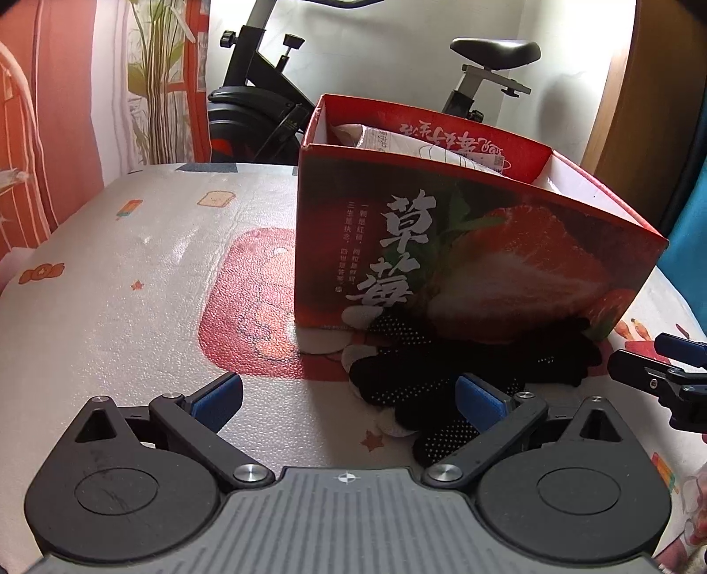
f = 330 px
(1) Locate the tabletop with one point.
Solution: (x=133, y=274)
(2) Can you see the black dotted gloves? Yes or no?
Solution: Yes.
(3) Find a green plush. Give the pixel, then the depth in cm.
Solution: Can't see any green plush.
